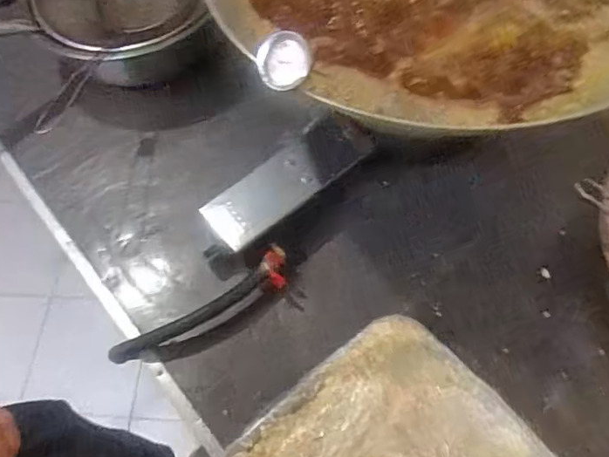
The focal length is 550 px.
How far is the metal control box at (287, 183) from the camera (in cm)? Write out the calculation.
Endpoints: (214, 235), (358, 126)
Real size ~ 24.2 cm
Apparent size = sqrt((358 - 214)**2 + (235 - 126)**2) = 181 px
Distance = focal length * real size / apparent size = 550 * 24.2 / 181 = 73.5 cm
